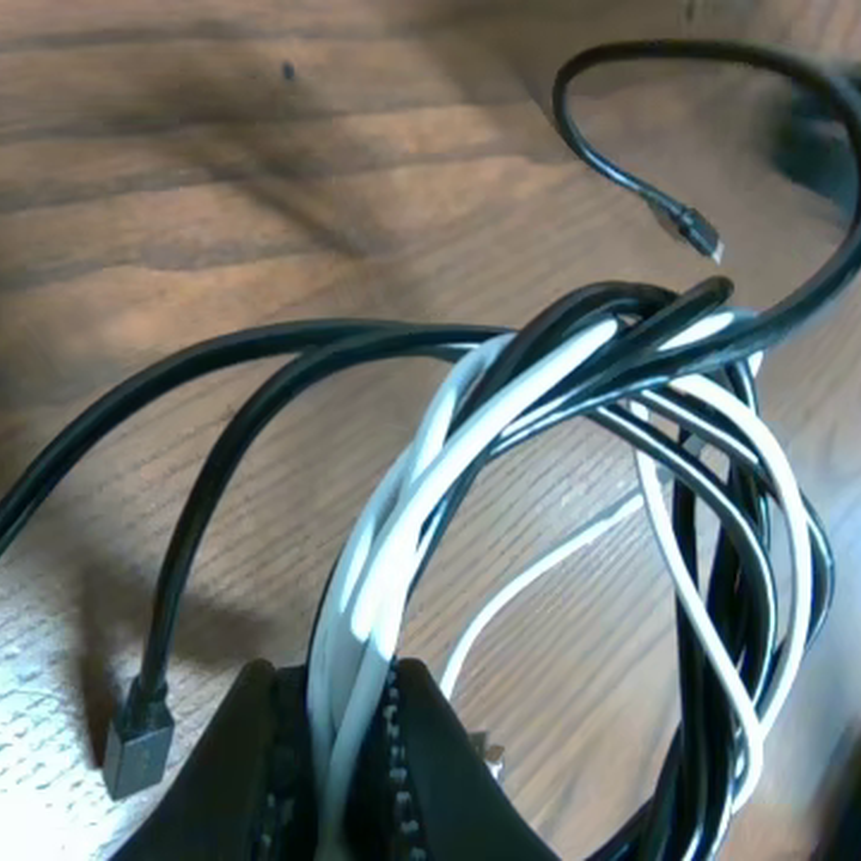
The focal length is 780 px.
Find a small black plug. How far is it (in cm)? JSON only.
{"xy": [137, 745], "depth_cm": 14.8}
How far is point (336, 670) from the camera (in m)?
0.080
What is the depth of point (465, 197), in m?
0.222
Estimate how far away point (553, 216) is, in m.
0.250
